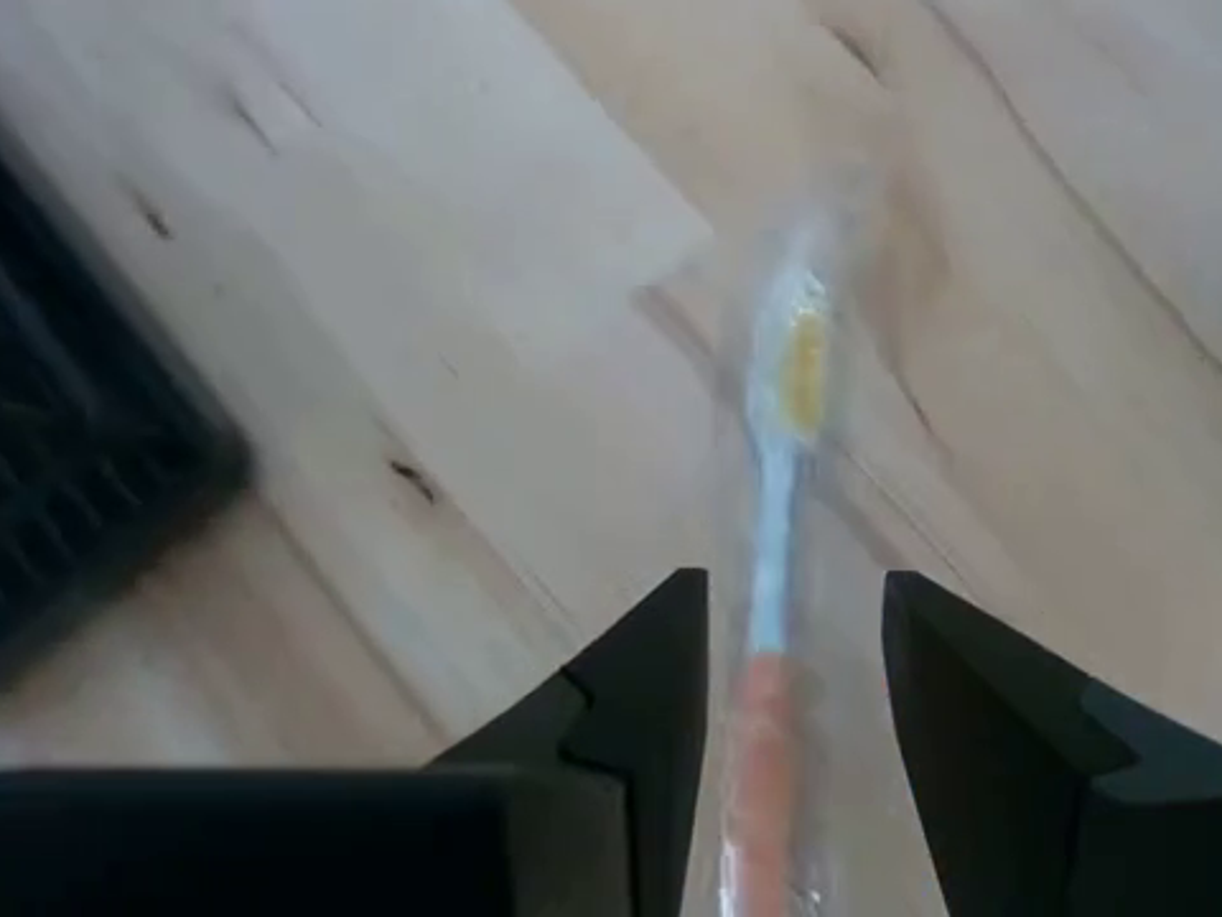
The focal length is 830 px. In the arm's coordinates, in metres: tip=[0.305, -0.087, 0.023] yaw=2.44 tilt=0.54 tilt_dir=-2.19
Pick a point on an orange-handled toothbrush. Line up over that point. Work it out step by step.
Orange-handled toothbrush: at (770, 551)
Where the gripper would land: (788, 602)
Gap right in the image ≈ -0.004 m
Gap up in the image ≈ 0.009 m
Image right, in the arm's axes = (cos(yaw), sin(yaw)) = (cos(2.44), sin(2.44)) = (-0.764, 0.645)
Image up, in the arm's axes = (-sin(yaw), cos(yaw)) = (-0.645, -0.764)
Move = gap right · image right + gap up · image up = -0.004 · (-0.764, 0.645) + 0.009 · (-0.645, -0.764) = (-0.003, -0.009) m
Target = tip + move = (0.305, -0.087) + (-0.003, -0.009) = (0.302, -0.096) m
Length of the move = √((-0.003)² + (-0.009)²) = 0.009 m
Already lined up (within 0.02 m)? 0.009 < 0.02, so yes
